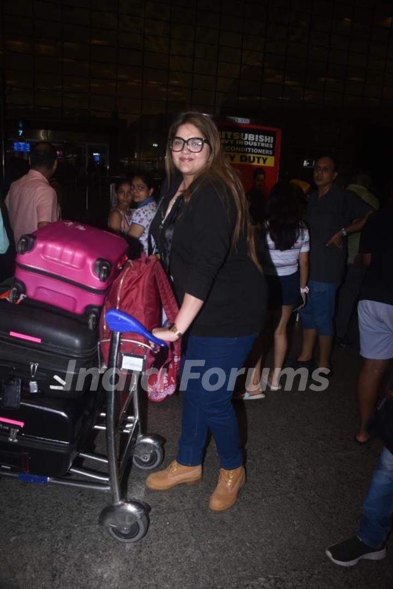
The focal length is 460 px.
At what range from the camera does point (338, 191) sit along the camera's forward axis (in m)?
4.60

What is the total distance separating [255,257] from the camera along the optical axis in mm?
2400

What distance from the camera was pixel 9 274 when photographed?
3840 mm

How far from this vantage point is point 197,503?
2770 mm

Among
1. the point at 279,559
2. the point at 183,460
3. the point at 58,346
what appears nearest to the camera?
the point at 58,346

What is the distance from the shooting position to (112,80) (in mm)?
17500

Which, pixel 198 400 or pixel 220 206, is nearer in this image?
pixel 220 206

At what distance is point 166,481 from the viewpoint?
2.85 m

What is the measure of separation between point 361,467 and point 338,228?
2.33m

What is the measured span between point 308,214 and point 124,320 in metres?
3.28

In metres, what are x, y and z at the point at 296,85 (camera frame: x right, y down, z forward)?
(4.13, -8.64, 19.25)

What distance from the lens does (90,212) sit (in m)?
18.4

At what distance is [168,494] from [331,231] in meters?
2.97

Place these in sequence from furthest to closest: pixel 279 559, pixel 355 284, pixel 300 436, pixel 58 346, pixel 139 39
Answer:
1. pixel 139 39
2. pixel 355 284
3. pixel 300 436
4. pixel 279 559
5. pixel 58 346

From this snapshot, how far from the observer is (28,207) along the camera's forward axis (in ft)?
12.9

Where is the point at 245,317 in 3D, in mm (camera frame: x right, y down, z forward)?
(255, 118, 2398)

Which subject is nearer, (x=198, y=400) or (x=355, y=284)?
(x=198, y=400)

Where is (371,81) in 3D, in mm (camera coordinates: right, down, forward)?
(7590, -9236, 20156)

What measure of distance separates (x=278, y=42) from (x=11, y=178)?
15665 mm

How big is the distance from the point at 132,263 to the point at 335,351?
13.4ft

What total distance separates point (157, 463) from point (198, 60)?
1797 centimetres

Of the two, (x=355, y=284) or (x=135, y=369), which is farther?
(x=355, y=284)

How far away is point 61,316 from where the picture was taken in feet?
6.75
